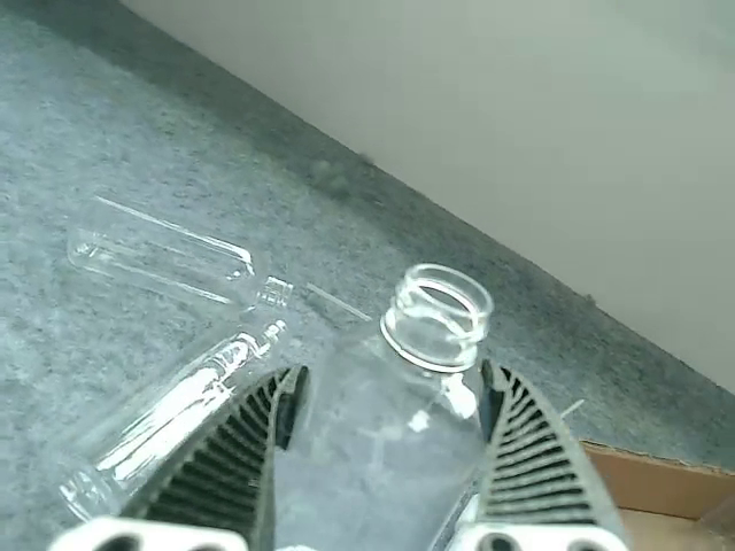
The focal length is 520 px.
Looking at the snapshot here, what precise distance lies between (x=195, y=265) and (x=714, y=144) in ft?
1.217

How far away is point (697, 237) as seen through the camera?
0.405 m

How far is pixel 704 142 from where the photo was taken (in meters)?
0.380

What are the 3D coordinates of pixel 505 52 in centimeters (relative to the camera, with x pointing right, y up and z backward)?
(10.2, 18.4, -42.6)

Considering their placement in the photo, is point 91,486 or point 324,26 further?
point 324,26

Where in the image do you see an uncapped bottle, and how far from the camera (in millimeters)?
(391, 436), 113 millimeters

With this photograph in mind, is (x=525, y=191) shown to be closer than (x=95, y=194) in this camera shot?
No

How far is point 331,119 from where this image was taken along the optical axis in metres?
0.530

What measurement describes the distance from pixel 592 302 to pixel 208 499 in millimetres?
435

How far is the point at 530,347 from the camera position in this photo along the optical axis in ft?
1.236

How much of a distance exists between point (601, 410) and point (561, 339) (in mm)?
65

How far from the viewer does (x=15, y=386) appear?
21.6cm

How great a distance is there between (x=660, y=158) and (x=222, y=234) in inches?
13.00

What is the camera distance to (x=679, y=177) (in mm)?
396

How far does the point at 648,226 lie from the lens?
1.377ft

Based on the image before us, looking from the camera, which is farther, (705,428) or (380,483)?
(705,428)

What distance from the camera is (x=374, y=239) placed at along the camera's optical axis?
0.415 m

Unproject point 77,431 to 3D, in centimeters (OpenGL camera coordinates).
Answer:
(-12.4, -6.3, -21.2)
